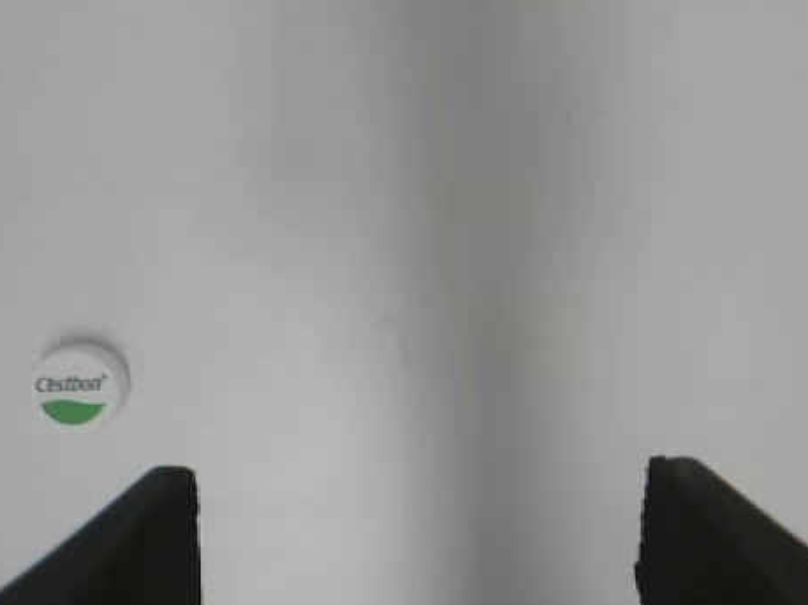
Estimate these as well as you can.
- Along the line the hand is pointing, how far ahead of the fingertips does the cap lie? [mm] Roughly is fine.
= 170
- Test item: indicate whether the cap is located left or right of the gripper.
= left
